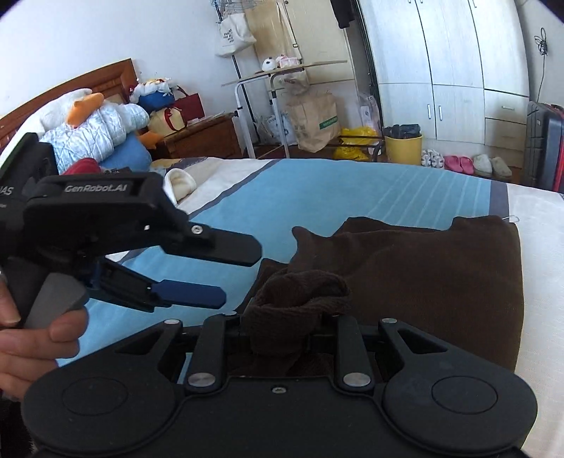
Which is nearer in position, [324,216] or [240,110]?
[324,216]

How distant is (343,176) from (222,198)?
250 millimetres

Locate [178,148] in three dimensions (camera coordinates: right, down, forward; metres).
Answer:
(-0.462, -0.456, 1.123)

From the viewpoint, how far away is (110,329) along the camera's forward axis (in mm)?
293

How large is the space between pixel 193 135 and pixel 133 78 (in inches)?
21.84

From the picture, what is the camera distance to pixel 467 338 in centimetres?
13.8

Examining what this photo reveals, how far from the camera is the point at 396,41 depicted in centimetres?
112.4

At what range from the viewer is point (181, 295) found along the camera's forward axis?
0.190 m

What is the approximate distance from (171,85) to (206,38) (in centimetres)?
67.1

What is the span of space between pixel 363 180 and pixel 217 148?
103.2 centimetres

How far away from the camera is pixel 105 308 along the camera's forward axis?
333 mm

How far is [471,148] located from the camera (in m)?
1.304

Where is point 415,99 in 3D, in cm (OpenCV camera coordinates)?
(87.3, -91.6, 131.2)

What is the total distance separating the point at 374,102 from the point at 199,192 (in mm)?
1465

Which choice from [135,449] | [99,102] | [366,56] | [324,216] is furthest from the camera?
[366,56]

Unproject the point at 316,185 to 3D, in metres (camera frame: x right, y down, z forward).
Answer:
(0.074, -0.112, 0.489)

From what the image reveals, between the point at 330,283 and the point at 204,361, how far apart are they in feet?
0.239

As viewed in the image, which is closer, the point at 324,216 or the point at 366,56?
the point at 324,216

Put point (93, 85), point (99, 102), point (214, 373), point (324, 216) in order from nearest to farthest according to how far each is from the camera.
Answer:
point (214, 373) → point (324, 216) → point (99, 102) → point (93, 85)

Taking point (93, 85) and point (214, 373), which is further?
point (93, 85)

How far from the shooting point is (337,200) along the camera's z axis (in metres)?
0.420

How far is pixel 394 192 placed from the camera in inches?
15.67

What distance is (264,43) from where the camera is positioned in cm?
164.8
